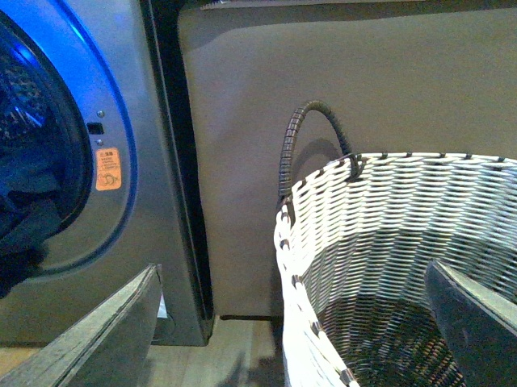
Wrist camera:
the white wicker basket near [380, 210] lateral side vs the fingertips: Right.
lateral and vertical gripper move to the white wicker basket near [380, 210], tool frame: Right: 16 centimetres, then down: 17 centimetres.
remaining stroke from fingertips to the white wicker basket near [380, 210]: 31 centimetres.
